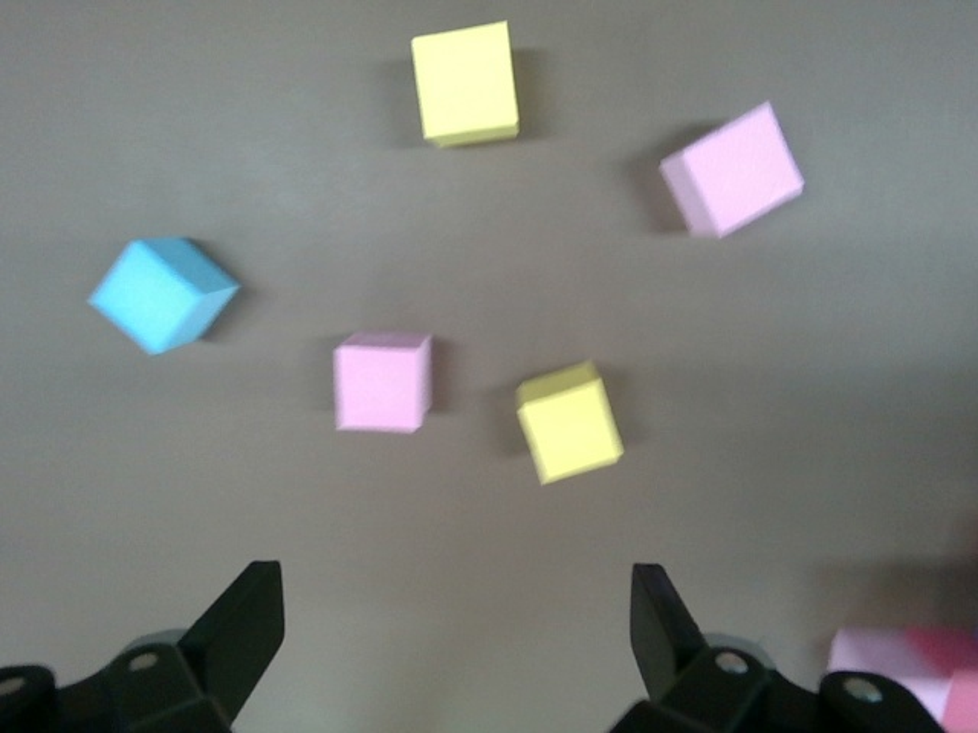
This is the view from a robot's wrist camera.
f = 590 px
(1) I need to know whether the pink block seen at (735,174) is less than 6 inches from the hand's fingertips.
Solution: no
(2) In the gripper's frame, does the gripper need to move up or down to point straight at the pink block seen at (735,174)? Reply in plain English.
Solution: In the gripper's frame, pointing straight at the pink block seen at (735,174) requires the gripper to move up.
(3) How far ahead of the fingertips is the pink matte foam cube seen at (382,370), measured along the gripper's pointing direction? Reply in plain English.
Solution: The along-axis distance from the fingertips to the pink matte foam cube seen at (382,370) works out to 10.8 inches.
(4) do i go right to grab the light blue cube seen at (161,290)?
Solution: no
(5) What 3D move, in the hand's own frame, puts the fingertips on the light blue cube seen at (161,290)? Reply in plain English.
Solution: The hand-frame displacement from the fingertips to the light blue cube seen at (161,290) is 9.0 inches left, 3.9 inches up and 10.6 inches forward.
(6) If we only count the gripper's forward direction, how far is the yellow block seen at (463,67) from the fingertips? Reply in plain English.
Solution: The yellow block seen at (463,67) lies ahead of the gripper tips, along the gripper axis, by 9.1 inches.
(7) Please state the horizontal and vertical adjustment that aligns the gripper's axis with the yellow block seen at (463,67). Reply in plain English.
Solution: Aligning the claw with the yellow block seen at (463,67) in gripper coordinates takes 0.4 inches left and 9.3 inches up.
